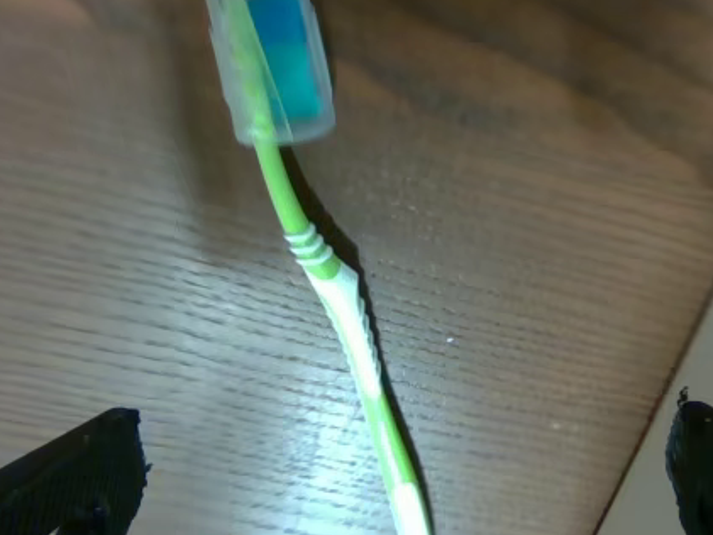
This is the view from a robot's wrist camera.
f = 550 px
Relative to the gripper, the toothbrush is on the left.
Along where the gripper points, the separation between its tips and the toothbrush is 5.9 cm.
